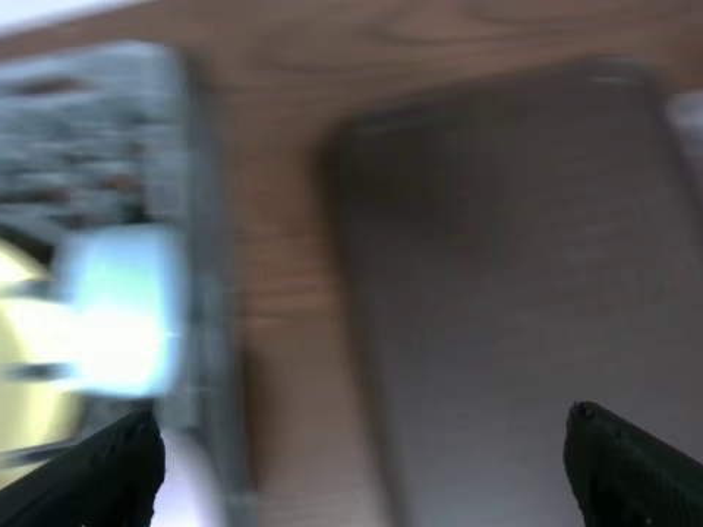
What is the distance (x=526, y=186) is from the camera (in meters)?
0.385

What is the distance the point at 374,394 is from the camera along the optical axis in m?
0.356

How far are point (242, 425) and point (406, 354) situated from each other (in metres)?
0.135

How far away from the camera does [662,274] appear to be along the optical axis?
14.15 inches

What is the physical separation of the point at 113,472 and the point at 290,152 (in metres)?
0.362

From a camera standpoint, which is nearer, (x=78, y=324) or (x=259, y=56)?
(x=78, y=324)

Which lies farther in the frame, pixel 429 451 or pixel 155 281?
pixel 429 451

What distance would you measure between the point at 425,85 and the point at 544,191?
13.9 centimetres

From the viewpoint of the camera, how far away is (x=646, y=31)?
0.415 meters

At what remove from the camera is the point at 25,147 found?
41.5 cm

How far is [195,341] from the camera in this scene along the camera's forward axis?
310mm

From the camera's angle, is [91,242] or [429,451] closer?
[91,242]

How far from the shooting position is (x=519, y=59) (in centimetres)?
41.9

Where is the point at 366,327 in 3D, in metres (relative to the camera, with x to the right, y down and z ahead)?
(0.012, 0.049, 0.368)

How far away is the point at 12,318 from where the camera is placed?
0.329 meters

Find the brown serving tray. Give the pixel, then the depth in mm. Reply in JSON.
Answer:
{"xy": [541, 278], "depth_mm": 366}

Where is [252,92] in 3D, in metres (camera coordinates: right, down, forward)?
(-0.090, -0.156, 0.434)

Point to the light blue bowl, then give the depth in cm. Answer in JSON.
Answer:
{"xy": [117, 308], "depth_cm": 26.8}

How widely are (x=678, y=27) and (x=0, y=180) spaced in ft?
1.995
